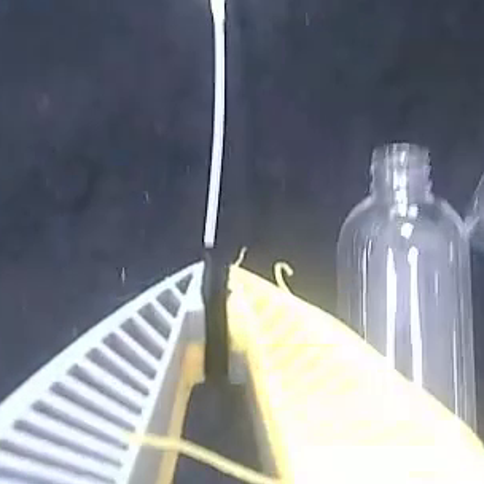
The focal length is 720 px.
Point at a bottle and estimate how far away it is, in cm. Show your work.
Position in the image: (405, 250)
Endpoints: (337, 289), (469, 283)
Size in the image = sqrt((469 - 337)**2 + (289 - 283)**2) = 132 px
Actual size ~ 4.2 cm
Depth = focal length * actual size / size in the image = 720 * 4.2 / 132 = 22.9 cm
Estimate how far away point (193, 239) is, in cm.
25.6
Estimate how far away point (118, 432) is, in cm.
9.1
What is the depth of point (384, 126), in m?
0.26
